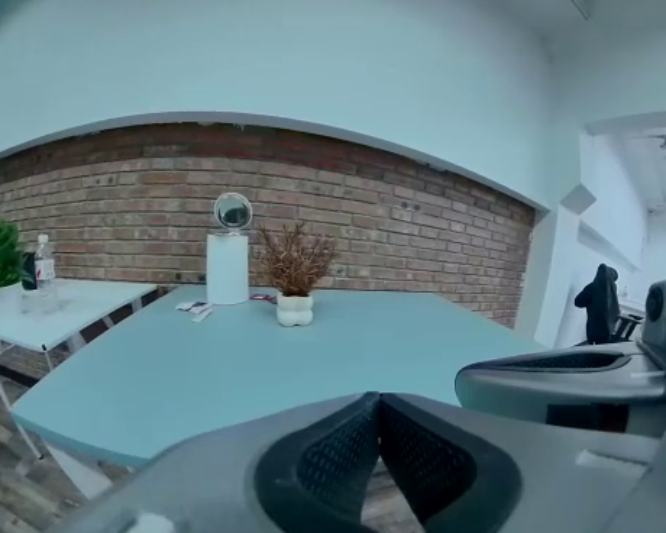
Looking at the spot at <407, 443> and the spot at <222, 349>, what sits nearer the lens is the spot at <407, 443>.
The range from the camera to the spot at <501, 202> is 44 inches.
From the camera's viewpoint, the closer of the spot at <359, 307> and the spot at <424, 183> is the spot at <359, 307>.
